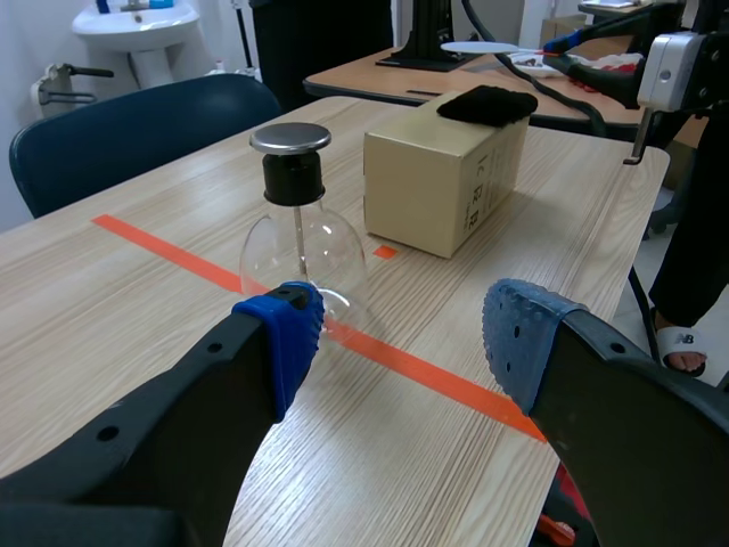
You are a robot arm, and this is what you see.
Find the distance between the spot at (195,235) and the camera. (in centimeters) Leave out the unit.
48.0
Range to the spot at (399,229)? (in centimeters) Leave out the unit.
44.1
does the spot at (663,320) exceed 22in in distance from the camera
Yes.
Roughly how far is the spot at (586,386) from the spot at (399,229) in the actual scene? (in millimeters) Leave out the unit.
354
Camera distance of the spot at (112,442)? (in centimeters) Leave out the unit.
6.9
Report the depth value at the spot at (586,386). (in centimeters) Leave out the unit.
9.5
